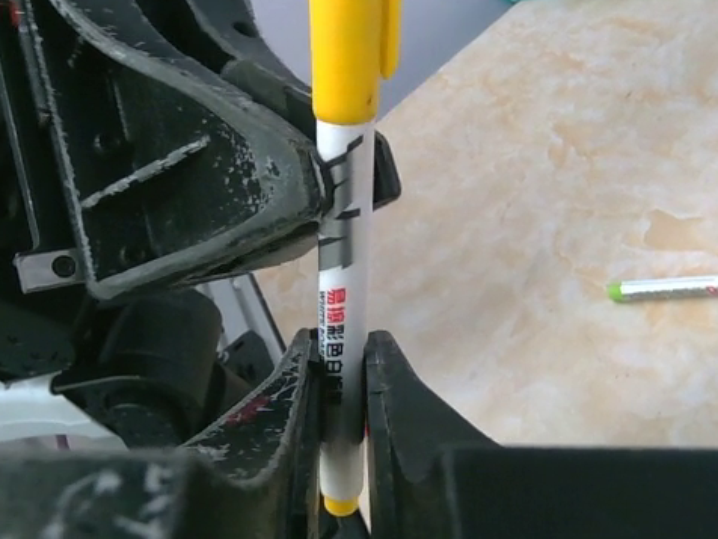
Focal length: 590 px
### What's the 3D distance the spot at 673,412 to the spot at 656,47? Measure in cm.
About 29.1 centimetres.

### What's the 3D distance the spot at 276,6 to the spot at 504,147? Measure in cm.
About 27.1 centimetres.

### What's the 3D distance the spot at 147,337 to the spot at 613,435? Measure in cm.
About 24.5 centimetres.

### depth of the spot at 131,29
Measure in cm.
About 13.6 centimetres from the camera.

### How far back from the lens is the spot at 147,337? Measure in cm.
The depth is 31.7 centimetres.

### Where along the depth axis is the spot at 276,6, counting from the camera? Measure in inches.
Approximately 22.4 inches.

